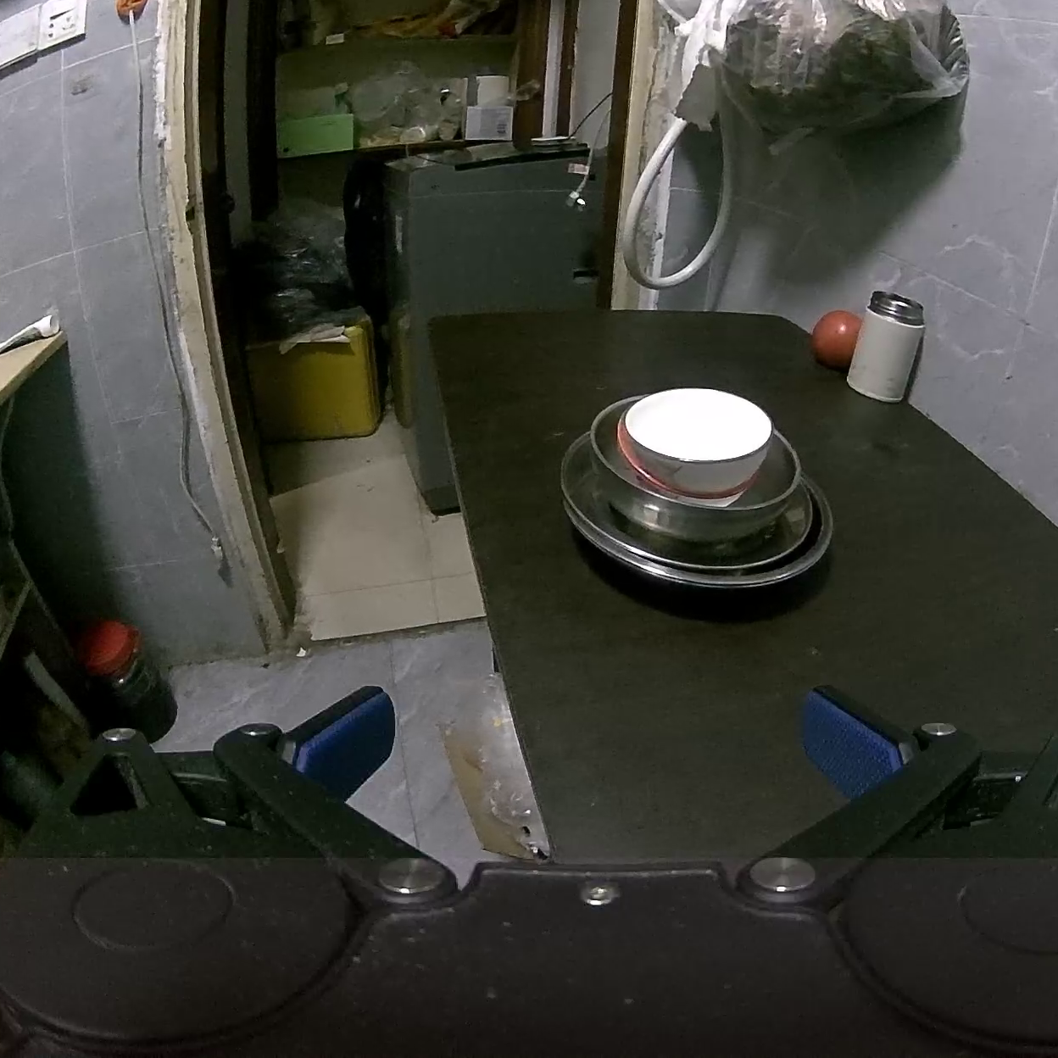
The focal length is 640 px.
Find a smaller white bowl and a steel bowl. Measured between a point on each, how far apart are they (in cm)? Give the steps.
Smaller white bowl: at (697, 440), depth ≈ 35.5 cm
Steel bowl: at (649, 509), depth ≈ 34.7 cm
Offset in the image plane ≈ 4.8 cm
Depth offset = 35.5 - 34.7 = 0.8 cm
Straight-line distance = √(offset in the image plane² + depth offset²) = √(4.8² + 0.8²) = 4.9 cm
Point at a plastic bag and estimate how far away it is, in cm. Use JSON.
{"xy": [833, 41], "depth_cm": 43.3}
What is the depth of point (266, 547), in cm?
112.6
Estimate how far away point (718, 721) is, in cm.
29.1
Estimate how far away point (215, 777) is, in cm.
8.0
